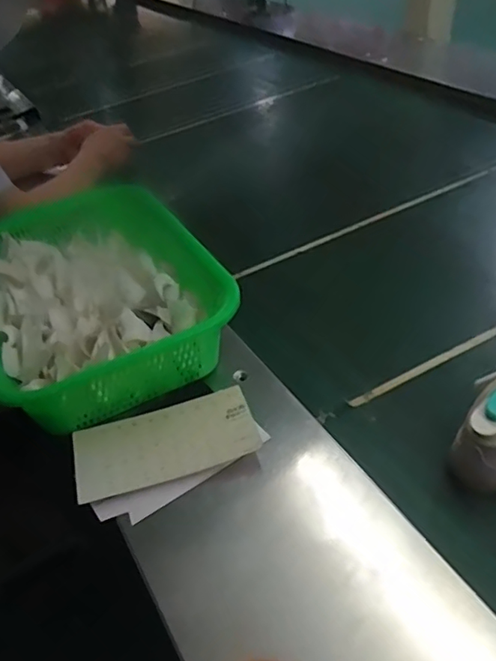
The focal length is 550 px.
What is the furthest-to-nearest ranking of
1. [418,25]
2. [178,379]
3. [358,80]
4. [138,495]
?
[418,25]
[358,80]
[178,379]
[138,495]

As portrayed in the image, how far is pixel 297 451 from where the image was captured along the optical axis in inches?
21.96

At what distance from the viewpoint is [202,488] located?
53.9cm

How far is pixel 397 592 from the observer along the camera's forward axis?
43.9 cm

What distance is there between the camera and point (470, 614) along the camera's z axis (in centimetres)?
42.4

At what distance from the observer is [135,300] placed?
29.07 inches

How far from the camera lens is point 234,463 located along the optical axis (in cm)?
55.2

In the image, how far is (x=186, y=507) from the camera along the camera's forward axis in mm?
526

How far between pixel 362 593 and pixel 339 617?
0.028 metres

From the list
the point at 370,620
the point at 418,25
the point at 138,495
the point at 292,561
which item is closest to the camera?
the point at 370,620

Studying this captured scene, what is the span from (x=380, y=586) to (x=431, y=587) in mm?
41

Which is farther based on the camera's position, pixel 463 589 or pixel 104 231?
pixel 104 231

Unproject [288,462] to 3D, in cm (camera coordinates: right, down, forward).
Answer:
(4.1, 13.6, 54.8)

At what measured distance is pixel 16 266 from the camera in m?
0.781

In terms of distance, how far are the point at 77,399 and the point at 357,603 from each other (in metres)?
0.333

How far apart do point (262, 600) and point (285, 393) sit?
24.2 cm

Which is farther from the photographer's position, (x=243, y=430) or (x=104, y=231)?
(x=104, y=231)

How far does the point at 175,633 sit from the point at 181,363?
27.9 cm

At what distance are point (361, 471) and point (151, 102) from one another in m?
1.363

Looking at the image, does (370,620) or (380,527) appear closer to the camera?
(370,620)

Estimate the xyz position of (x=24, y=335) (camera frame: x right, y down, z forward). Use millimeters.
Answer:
(-266, 7, 637)

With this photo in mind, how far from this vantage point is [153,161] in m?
1.224

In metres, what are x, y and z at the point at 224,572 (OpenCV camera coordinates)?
(-0.021, 0.218, 0.471)
